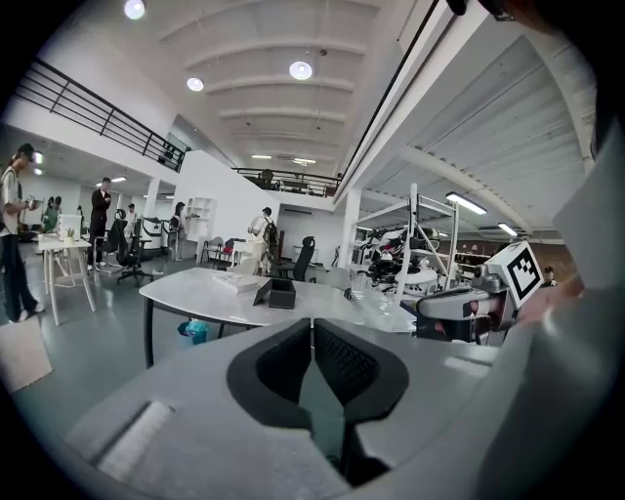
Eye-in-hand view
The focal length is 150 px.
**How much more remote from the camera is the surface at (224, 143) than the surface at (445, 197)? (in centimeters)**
The surface at (224, 143) sits 305 centimetres further back.

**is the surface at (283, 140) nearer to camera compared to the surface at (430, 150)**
No.

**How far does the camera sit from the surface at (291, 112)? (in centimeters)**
About 469 centimetres from the camera.

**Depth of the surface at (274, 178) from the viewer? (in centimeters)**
Close to 599 centimetres.

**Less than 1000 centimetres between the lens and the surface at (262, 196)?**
Yes.

